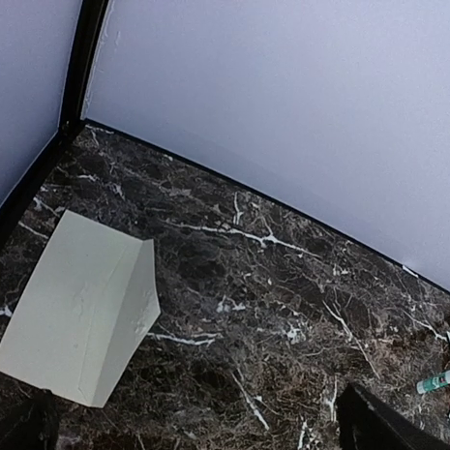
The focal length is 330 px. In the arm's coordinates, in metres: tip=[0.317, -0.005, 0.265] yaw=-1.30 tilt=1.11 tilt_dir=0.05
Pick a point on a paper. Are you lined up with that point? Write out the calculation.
Paper: pixel (87, 310)
Spot straight below the gripper: (95, 432)
Error right in the image ~ -0.022 m
Error up in the image ~ 0.132 m
Image right, in the arm's axes = (cos(yaw), sin(yaw)) = (cos(-1.30), sin(-1.30)) = (0.267, -0.964)
Image up, in the arm's axes = (-sin(yaw), cos(yaw)) = (0.964, 0.267)
Move = error right * image right + error up * image up = -0.022 * (0.267, -0.964) + 0.132 * (0.964, 0.267) = (0.121, 0.056) m
New position = tip + move = (0.317, -0.005) + (0.121, 0.056) = (0.438, 0.051) m
Distance to move = sqrt(0.121**2 + 0.056**2) = 0.133 m
Lined up (within 0.02 m)? 0.133 >= 0.02, so no
